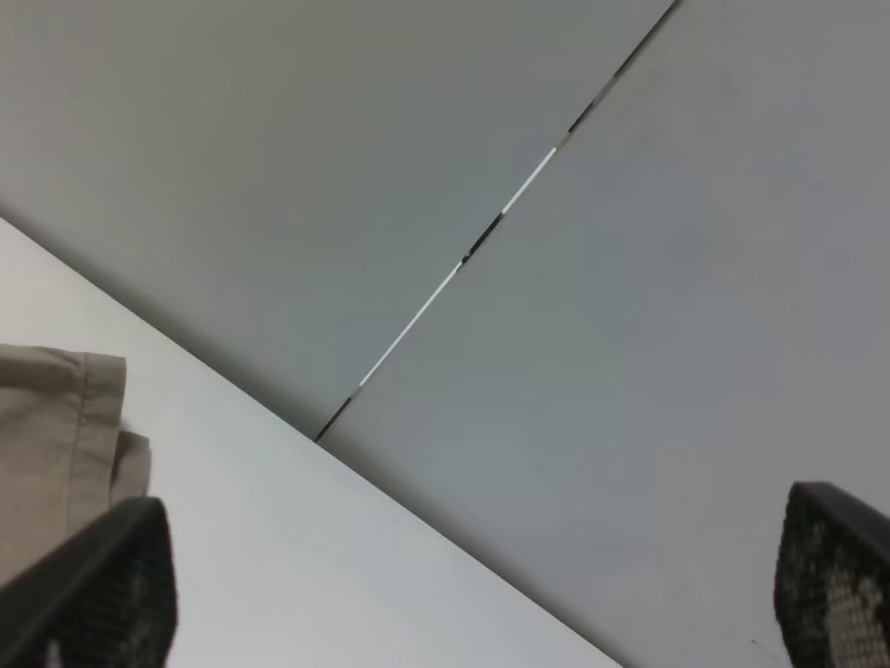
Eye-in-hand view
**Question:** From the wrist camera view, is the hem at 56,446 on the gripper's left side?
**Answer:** Yes

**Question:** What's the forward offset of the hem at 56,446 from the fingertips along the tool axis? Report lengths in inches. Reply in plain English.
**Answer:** The fingertips would come level with the hem at 56,446 after a forward move of 12.6 inches.

